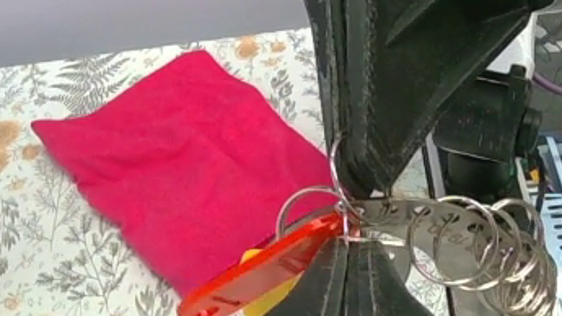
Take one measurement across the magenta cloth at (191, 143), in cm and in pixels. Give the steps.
Real size ≈ 20.9 cm
Opposite edges: (109, 219), (253, 87)
Size in pixels = √((253 − 109)² + (219 − 87)²) = 195 px
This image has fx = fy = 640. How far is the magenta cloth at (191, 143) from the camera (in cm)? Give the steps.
Distance = focal length × real size / size in pixels = 640 × 20.9 / 195 = 68.6 cm
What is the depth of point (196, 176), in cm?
62.5
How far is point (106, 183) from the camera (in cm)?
64.1
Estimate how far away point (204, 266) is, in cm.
56.7
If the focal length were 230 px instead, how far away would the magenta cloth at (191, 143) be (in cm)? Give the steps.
Distance = focal length × real size / size in pixels = 230 × 20.9 / 195 = 24.7 cm
